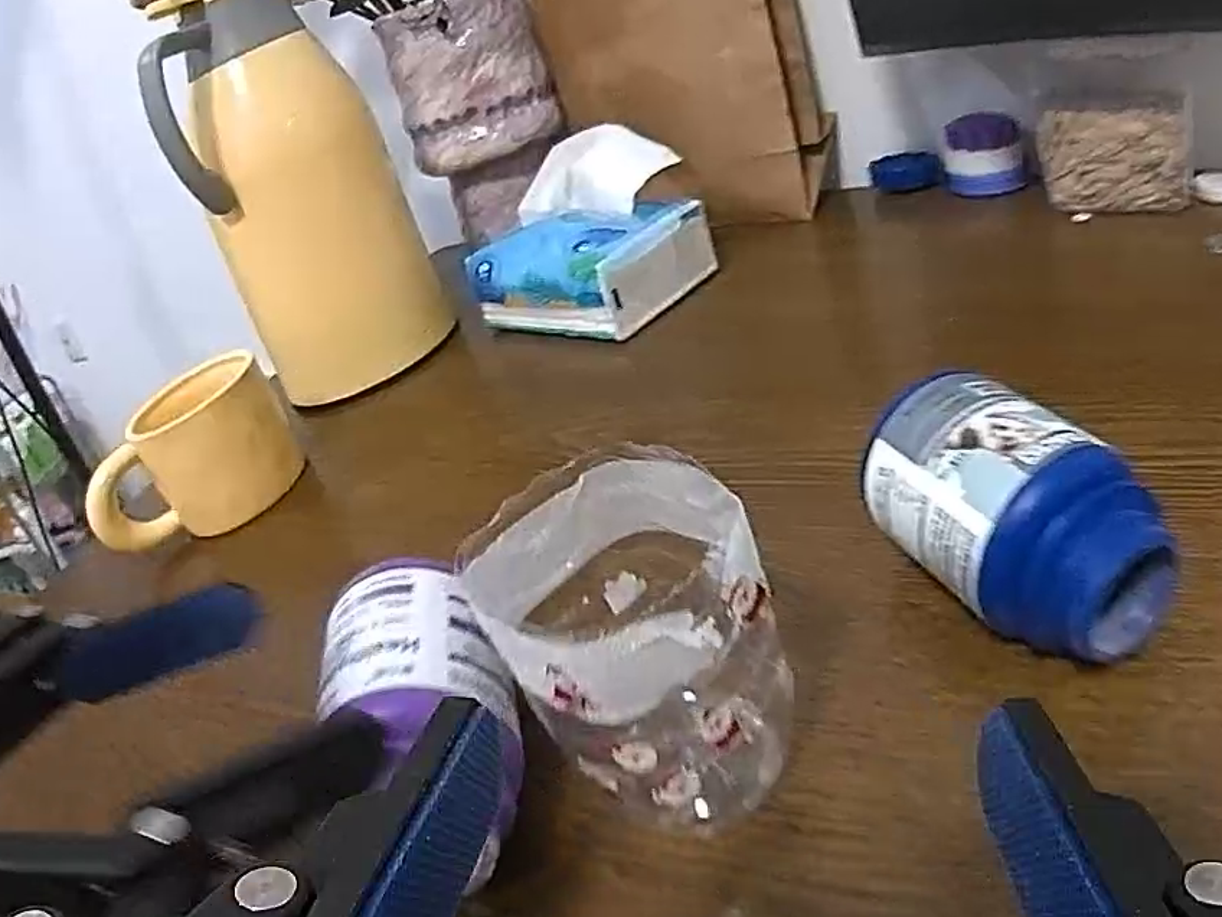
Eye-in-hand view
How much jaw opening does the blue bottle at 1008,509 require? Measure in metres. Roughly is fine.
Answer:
0.06 metres
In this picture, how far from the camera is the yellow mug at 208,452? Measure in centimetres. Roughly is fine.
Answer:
44 centimetres
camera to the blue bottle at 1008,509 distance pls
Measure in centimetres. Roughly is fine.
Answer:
23 centimetres
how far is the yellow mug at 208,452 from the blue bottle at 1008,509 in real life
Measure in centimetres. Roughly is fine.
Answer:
43 centimetres
